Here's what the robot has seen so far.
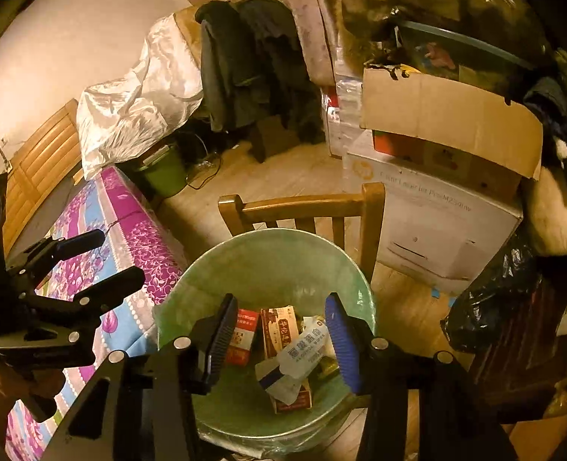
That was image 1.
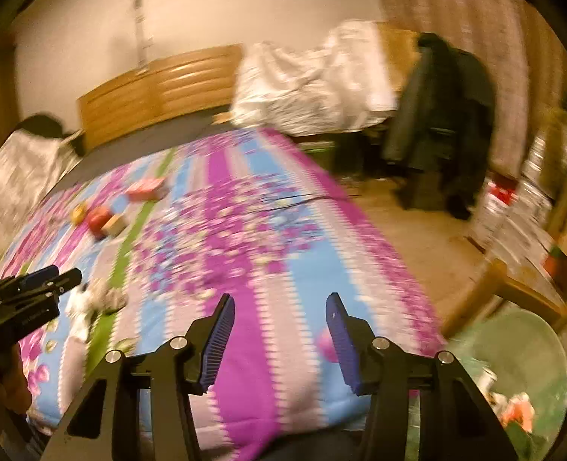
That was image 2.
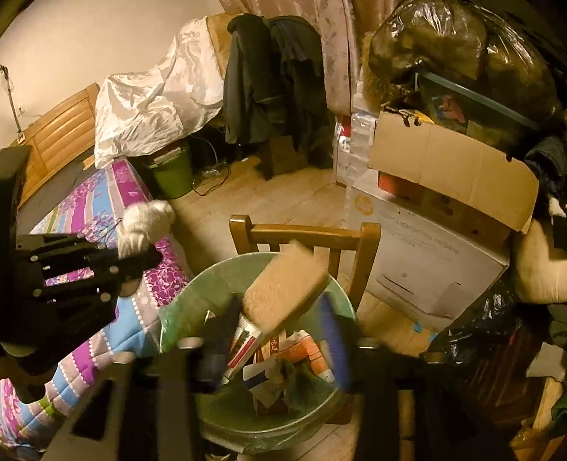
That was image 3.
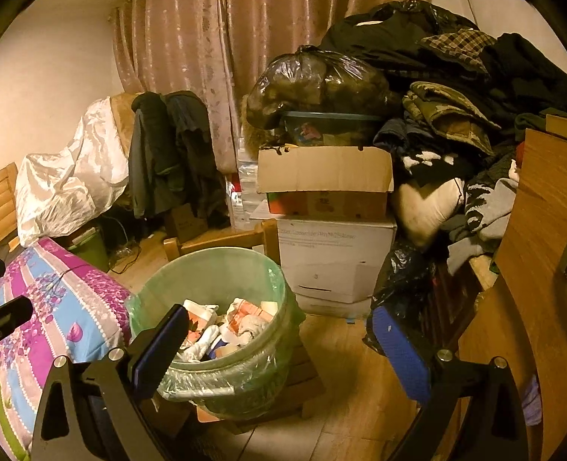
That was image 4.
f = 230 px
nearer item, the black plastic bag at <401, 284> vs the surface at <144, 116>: The black plastic bag at <401, 284>
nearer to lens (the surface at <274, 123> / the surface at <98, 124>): The surface at <274, 123>
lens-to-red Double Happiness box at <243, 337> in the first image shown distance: 32 centimetres
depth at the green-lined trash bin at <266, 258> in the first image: 32 centimetres
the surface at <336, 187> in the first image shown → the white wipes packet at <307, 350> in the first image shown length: 99 centimetres
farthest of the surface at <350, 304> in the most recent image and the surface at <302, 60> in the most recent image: The surface at <350, 304> in the most recent image
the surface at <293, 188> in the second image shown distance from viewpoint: 46 centimetres
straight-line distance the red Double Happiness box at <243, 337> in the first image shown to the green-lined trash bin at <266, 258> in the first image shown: 13 centimetres
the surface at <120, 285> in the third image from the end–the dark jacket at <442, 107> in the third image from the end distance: 127 centimetres
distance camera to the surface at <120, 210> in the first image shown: 50 centimetres
